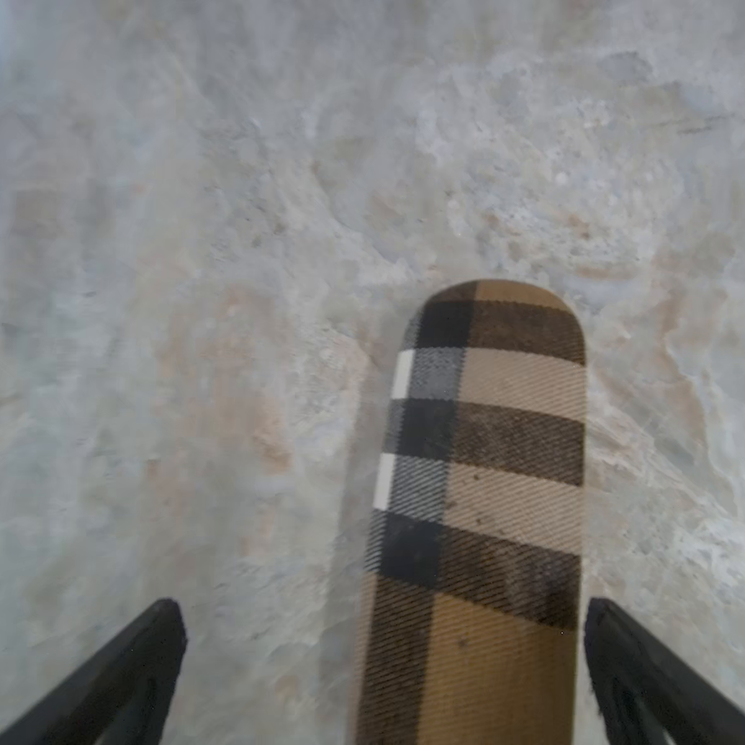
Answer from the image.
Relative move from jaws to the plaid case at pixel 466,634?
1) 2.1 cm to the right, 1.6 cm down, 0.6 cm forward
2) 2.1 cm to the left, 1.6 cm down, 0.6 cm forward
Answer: 1
